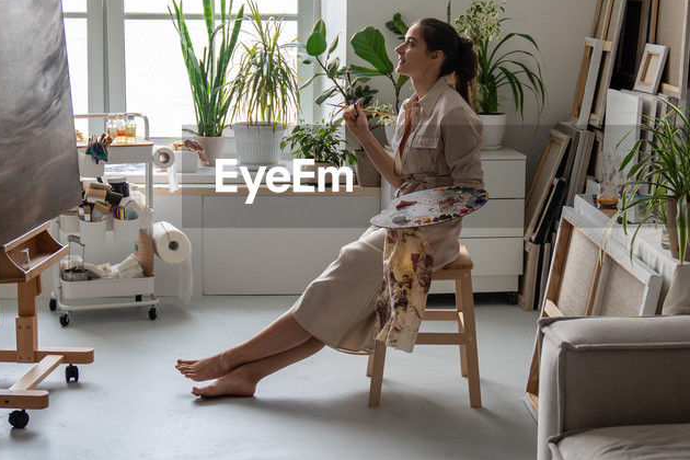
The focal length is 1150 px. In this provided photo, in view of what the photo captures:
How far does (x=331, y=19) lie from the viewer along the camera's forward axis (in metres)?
5.44

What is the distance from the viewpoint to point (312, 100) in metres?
5.62

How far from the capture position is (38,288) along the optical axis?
13.1 feet

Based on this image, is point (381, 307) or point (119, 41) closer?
point (381, 307)

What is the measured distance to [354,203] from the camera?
17.0 feet

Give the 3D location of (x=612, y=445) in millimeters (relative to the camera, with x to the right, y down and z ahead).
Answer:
(563, 452, 2419)

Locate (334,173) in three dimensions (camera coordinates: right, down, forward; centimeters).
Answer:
(-5, -26, 518)

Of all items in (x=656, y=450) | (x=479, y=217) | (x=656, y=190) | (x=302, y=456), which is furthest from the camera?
(x=479, y=217)

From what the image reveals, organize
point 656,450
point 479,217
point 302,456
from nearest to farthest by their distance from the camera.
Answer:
point 656,450
point 302,456
point 479,217

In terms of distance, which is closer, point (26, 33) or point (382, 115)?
point (26, 33)

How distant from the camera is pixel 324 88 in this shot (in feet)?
18.1

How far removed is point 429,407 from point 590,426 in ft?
4.14

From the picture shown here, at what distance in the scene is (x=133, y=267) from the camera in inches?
190

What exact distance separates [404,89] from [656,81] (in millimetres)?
1201

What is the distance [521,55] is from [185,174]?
1643 millimetres

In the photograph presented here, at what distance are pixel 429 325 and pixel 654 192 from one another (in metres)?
2.06

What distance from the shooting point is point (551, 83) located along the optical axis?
17.2 feet

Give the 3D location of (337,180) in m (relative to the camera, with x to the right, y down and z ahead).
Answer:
(-0.03, -0.23, 5.22)

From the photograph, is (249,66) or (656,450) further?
(249,66)

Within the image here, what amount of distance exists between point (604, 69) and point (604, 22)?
0.82 feet

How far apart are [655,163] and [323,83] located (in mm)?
2865

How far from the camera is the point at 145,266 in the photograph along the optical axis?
191 inches

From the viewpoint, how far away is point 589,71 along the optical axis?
4945 mm
